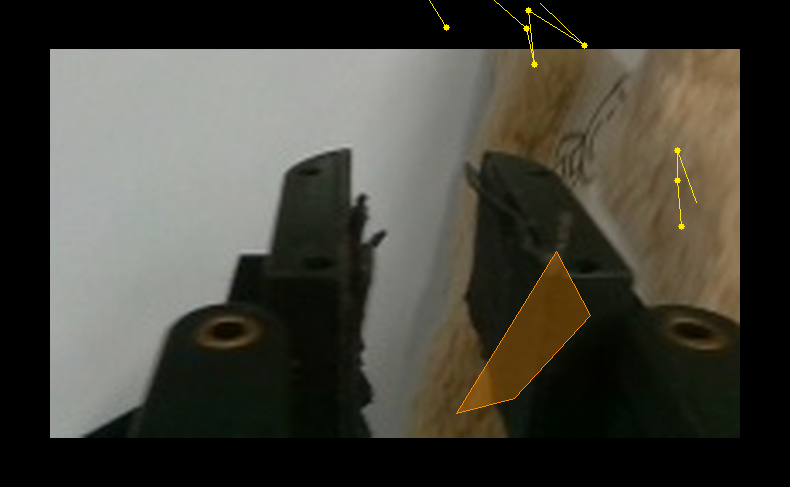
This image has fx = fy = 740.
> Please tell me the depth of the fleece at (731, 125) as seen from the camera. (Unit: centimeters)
10.6
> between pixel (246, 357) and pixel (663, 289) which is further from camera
pixel (663, 289)
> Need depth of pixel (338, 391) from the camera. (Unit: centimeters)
8.3
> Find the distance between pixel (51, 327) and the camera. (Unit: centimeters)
21.7
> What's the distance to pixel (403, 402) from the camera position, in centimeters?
22.0
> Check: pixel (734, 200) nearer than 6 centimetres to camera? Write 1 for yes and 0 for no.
0
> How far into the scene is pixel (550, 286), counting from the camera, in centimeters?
7.8
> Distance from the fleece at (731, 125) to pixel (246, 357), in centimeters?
7.6
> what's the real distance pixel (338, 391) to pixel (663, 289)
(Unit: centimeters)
4.6
